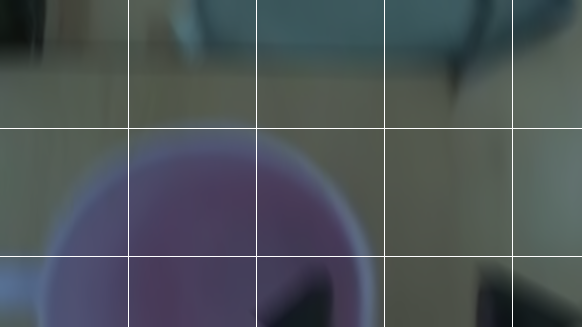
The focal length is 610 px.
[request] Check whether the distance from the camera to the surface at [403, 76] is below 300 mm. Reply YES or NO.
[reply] YES
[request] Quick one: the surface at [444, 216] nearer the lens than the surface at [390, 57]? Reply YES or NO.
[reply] YES
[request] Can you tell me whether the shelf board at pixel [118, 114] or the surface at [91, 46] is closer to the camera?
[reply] shelf board at pixel [118, 114]
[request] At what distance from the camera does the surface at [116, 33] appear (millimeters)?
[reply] 314
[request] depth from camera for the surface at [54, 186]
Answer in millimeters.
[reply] 260
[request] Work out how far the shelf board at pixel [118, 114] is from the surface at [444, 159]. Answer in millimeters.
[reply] 134
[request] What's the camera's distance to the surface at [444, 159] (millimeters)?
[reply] 233
